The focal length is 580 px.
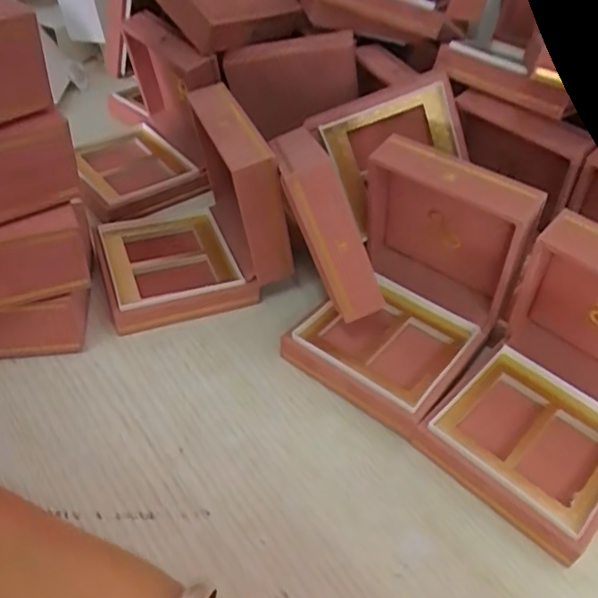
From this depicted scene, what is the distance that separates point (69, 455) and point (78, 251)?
0.101 m

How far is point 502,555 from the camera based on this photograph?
26.9 centimetres

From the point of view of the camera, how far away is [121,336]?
0.342 meters

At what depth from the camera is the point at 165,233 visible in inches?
15.80

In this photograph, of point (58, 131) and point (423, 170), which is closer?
point (58, 131)

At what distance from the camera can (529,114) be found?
35.1 centimetres

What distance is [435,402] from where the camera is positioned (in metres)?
0.302

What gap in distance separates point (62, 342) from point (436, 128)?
0.828 ft

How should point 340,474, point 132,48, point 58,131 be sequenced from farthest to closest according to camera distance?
point 132,48 > point 340,474 > point 58,131

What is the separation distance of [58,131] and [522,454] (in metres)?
0.270

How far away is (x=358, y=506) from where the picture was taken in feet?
0.904

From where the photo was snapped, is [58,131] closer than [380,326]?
Yes

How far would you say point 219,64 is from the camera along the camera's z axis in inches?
14.93

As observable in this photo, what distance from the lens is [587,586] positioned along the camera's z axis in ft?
0.845

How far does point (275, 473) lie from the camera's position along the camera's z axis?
287 millimetres

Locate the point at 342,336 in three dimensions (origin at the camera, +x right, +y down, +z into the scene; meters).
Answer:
(0.026, 0.022, 0.348)

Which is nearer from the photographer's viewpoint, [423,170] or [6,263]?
[6,263]

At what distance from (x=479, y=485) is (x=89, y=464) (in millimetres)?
188

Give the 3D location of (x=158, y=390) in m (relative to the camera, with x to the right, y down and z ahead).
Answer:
(-0.077, 0.050, 0.319)

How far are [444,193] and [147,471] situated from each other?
206 mm

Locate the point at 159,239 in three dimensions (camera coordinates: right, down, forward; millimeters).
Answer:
(-95, -41, 396)

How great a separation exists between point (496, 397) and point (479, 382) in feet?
0.039

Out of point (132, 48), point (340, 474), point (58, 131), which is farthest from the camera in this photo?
point (132, 48)
